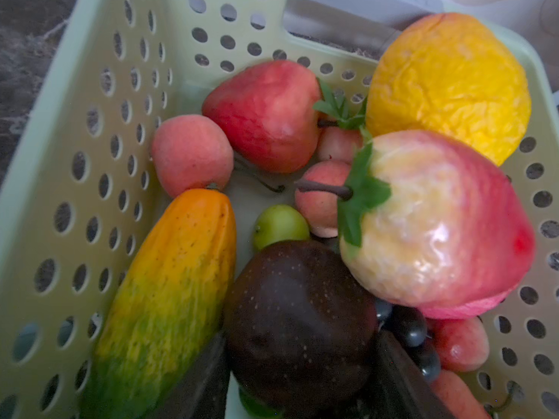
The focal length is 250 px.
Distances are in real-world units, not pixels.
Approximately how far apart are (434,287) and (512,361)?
11.7cm

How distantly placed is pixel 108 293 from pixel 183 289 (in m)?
0.032

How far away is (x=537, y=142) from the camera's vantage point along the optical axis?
124 mm

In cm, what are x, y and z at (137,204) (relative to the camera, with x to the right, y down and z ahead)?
(-6.6, -0.3, 12.4)

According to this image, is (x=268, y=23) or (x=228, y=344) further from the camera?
(x=268, y=23)

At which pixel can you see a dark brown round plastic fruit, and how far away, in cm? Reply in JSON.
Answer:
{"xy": [297, 321], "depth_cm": 7.7}

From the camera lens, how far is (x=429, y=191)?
0.204 feet

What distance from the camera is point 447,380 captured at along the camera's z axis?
0.418ft

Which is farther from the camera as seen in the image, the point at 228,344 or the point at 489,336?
the point at 489,336

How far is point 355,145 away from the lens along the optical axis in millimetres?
141

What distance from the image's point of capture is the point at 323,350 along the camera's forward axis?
7.5 centimetres

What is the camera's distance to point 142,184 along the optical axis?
0.418ft

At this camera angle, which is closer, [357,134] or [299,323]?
[299,323]

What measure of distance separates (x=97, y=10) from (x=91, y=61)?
0.051ft

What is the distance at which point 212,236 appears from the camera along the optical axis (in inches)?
4.14

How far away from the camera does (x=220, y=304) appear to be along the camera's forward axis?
0.103m

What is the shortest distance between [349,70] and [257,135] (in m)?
0.073

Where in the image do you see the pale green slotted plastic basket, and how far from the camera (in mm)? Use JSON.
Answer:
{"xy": [39, 173], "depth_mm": 67}

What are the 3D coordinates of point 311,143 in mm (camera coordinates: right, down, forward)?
(18, -34, 137)
